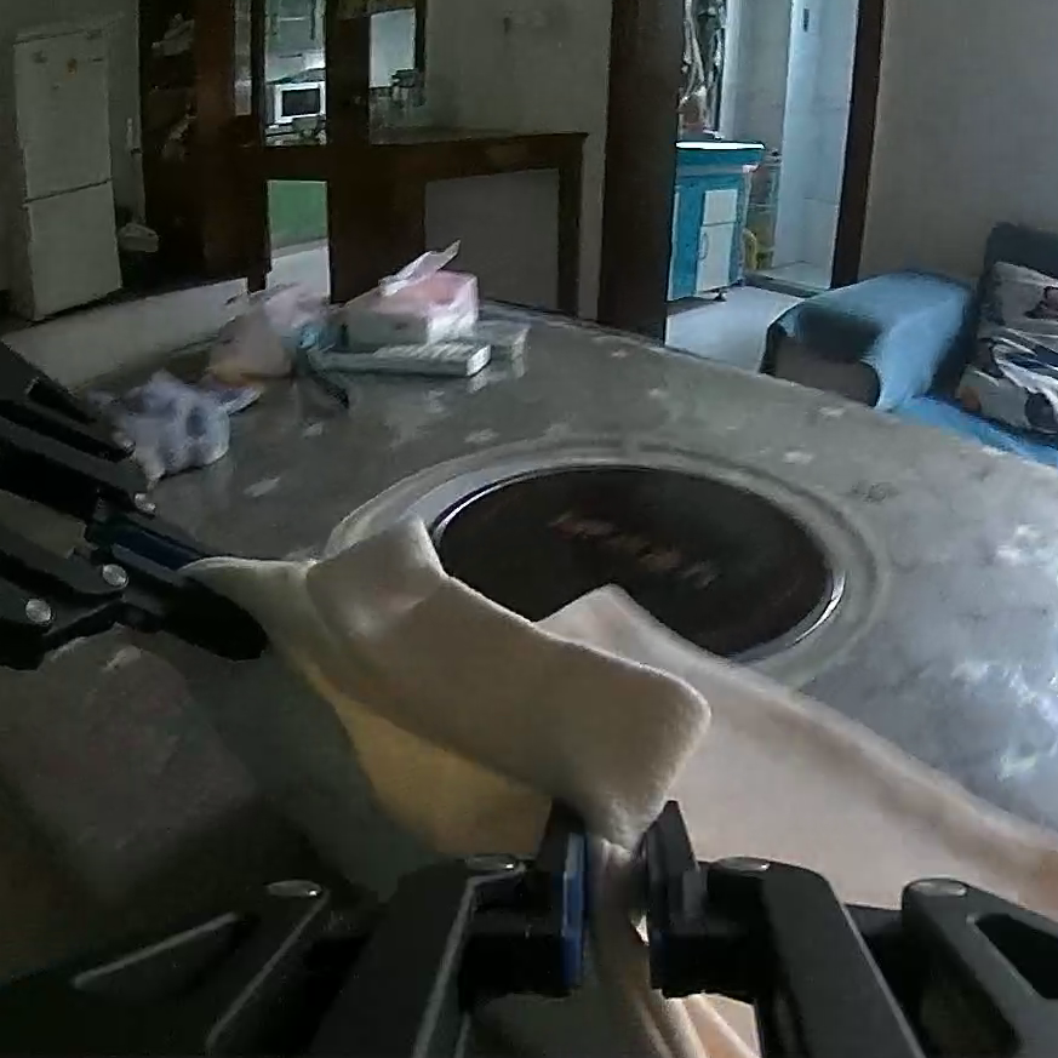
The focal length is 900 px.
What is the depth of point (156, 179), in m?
3.637
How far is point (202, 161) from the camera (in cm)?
341.2
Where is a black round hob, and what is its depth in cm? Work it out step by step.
Position in the image: (708, 556)
Opposite edges: (442, 513), (838, 588)
Size in pixels = sqrt((838 - 442)^2 + (588 - 513)^2) = 403 px
Actual size: about 22.7 cm
Depth = focal length * actual size / size in pixels = 900 * 22.7 / 403 = 50.7 cm
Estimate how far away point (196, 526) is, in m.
0.485
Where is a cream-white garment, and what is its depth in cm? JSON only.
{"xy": [479, 715], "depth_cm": 17.4}
